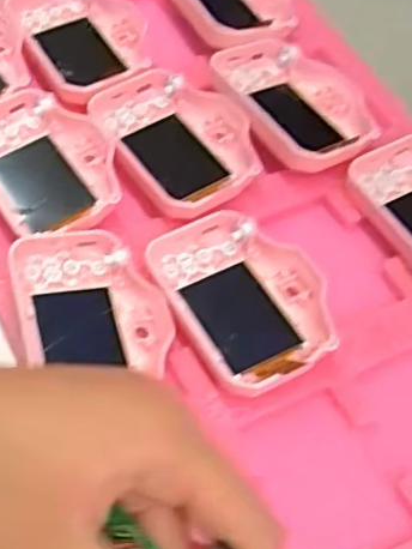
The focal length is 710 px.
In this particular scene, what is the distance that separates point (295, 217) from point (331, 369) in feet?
0.278

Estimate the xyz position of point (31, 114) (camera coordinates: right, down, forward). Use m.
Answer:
(-0.086, -0.078, 0.350)

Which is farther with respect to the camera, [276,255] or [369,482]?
[276,255]

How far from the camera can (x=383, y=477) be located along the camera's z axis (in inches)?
11.09

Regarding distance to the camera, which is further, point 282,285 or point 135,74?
point 135,74

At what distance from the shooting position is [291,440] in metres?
0.287

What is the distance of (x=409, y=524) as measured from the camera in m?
0.269

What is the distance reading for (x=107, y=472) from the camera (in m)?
0.179

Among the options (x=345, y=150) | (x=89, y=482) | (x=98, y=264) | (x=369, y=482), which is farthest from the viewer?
(x=345, y=150)

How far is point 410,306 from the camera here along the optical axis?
321 millimetres

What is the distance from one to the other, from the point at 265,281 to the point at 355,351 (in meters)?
0.049

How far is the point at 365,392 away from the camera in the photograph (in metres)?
0.299

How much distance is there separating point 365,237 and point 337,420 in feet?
0.304

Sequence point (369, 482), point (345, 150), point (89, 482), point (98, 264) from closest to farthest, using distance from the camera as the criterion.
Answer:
point (89, 482) → point (369, 482) → point (98, 264) → point (345, 150)

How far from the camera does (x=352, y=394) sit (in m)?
0.298

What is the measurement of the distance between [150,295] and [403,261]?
0.116m

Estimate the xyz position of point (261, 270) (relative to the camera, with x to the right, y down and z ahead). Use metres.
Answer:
(0.024, -0.001, 0.321)

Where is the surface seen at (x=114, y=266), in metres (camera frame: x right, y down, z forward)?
(-0.040, -0.003, 0.309)

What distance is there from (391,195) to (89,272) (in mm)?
148

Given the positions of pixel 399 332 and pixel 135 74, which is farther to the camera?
pixel 135 74

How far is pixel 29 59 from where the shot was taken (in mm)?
366

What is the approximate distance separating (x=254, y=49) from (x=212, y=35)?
0.93 inches

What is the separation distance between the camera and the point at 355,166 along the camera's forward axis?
0.350m
